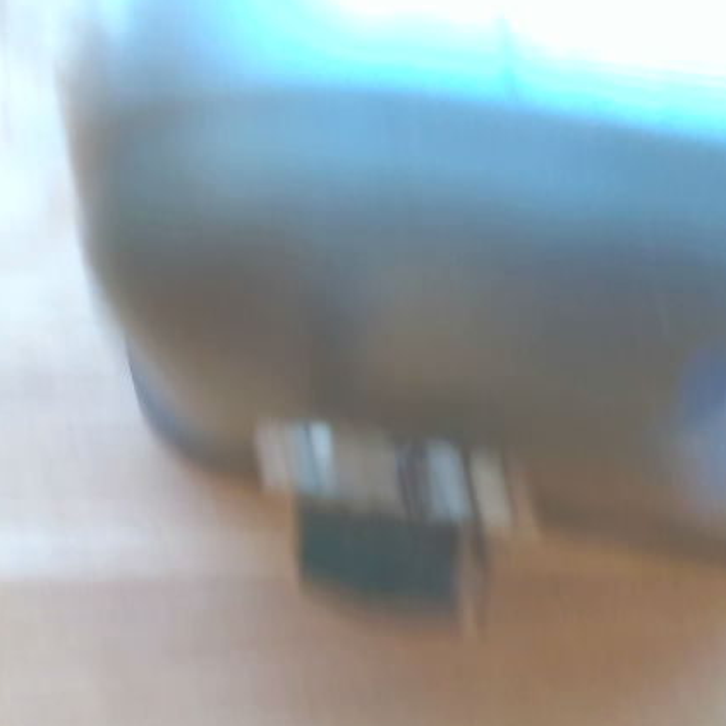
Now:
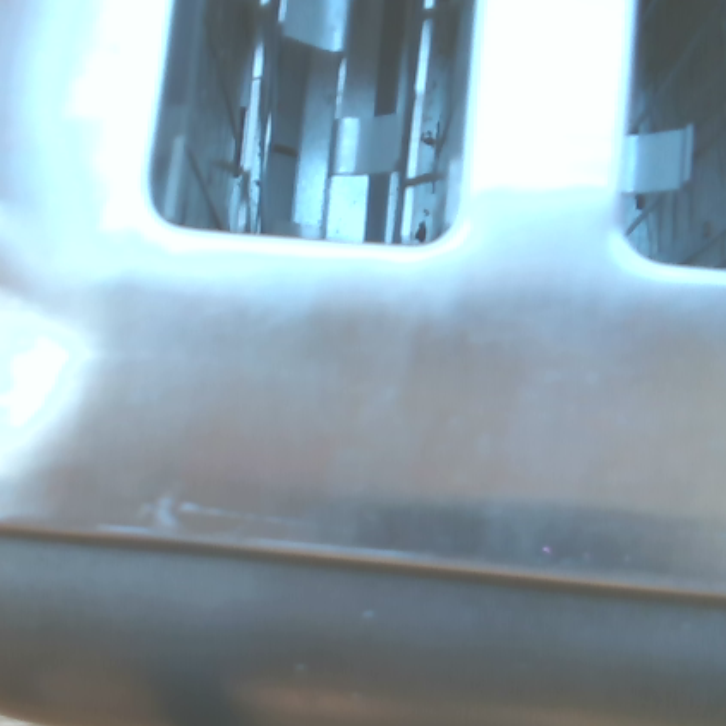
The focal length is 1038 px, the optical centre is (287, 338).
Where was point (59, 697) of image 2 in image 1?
[363, 410]
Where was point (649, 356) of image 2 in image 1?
out of view
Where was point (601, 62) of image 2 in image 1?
out of view
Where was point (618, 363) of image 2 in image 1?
out of view
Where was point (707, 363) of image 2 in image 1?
out of view
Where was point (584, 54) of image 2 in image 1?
out of view
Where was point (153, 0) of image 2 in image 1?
out of view
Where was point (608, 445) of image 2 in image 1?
out of view
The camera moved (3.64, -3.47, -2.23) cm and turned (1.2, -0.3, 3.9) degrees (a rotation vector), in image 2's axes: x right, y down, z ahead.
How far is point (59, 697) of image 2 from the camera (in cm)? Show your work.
Same point in image 1: (363, 410)
Lens distortion: small
With the camera's turn undone = (363, 410) rotated by (-1.2, 0.3, -3.9) degrees = (374, 426)
Disparity in x = 374 − 59 = 315 px
Pixels from centre = 374 − 287 = 87 px
Depth = (focal length × move right − pixels from centre × move ahead) / disparity = (1038 × 3.64 − 87 × (-2.23)) / 315 = (3778.32 − (-194.01)) / 315 = 3972.33 / 315 = 12.6 cm
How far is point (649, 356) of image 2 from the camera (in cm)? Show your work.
Same point in image 1: out of view, so can't triangulate
Estimated depth ≈ 11.9 cm
